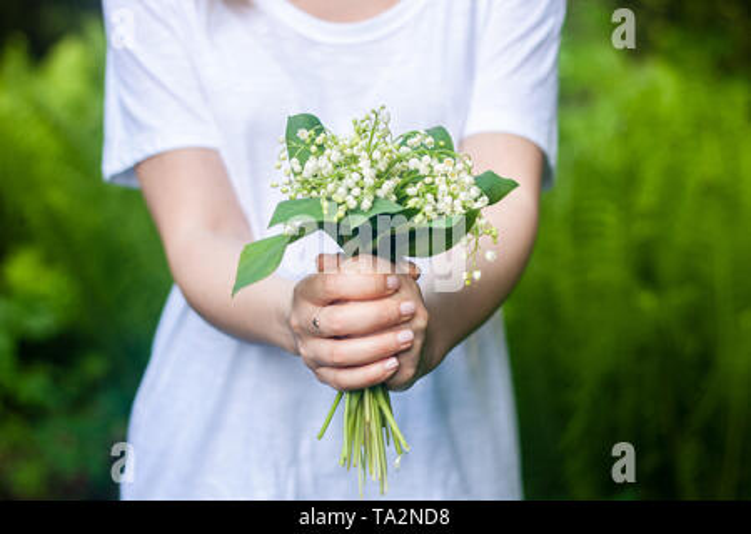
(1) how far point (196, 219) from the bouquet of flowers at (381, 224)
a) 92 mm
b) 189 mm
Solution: b)
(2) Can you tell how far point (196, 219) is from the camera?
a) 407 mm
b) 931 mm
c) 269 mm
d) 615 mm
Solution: b)
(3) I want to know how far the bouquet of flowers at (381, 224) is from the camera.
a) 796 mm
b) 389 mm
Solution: a)
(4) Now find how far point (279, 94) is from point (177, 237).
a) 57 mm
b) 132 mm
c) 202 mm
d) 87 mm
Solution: b)
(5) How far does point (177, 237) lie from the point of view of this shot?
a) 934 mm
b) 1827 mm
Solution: a)
